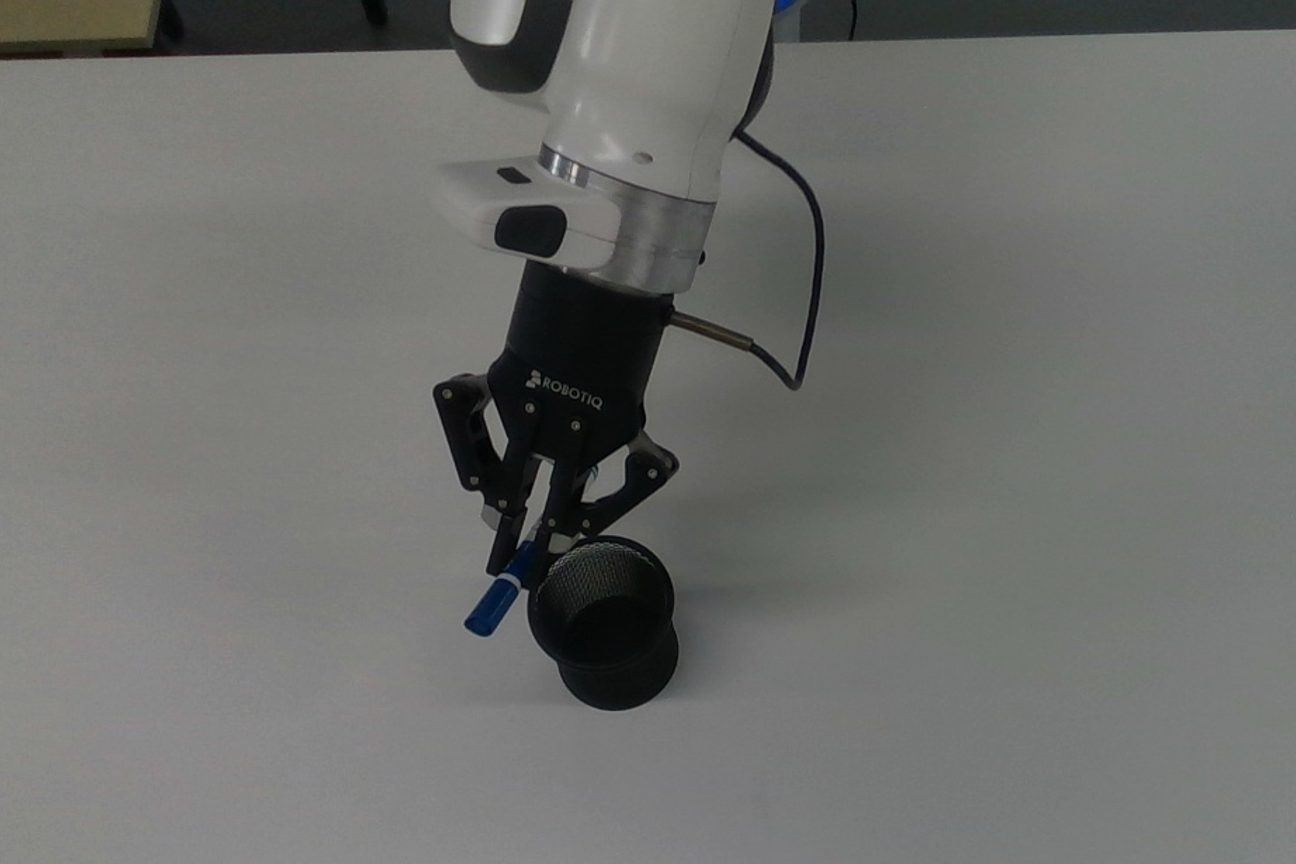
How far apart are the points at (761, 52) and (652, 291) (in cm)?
12.4
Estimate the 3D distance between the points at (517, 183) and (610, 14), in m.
0.09
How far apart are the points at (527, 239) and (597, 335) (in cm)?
6.1
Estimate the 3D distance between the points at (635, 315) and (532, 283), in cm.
5.2
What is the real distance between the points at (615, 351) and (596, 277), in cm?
3.7
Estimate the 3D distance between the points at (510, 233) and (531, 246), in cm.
1.2
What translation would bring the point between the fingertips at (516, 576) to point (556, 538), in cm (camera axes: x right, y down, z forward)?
2.6, -2.1, -1.8
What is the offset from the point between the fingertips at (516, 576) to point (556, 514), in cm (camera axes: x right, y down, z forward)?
2.8, -3.4, -2.8
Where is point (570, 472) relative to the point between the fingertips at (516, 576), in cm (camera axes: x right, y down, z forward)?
3.8, -5.6, -4.1
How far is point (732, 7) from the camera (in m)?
0.56
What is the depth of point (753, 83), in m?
0.59
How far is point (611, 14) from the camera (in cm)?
55.5
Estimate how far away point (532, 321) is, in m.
0.61
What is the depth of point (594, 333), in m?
0.60
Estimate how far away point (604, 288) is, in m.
0.64
